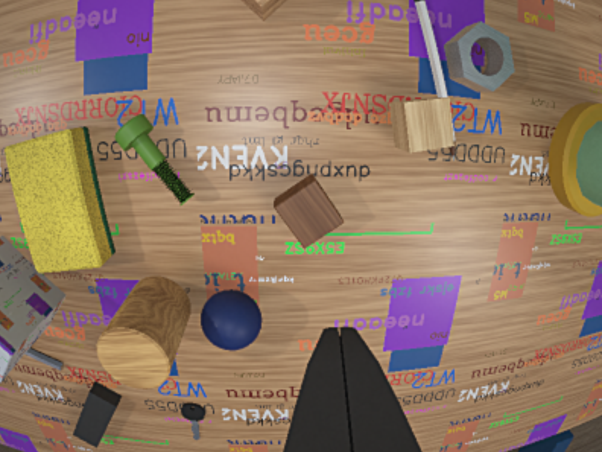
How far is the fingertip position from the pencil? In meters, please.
0.179 m

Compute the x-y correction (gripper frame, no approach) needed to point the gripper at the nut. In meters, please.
Right: 0.111 m, up: 0.071 m

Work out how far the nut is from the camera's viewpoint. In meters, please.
0.205 m

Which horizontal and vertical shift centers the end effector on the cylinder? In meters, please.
Left: 0.096 m, down: 0.056 m

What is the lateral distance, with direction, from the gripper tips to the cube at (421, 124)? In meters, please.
Right: 0.055 m

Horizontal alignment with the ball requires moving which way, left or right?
Left

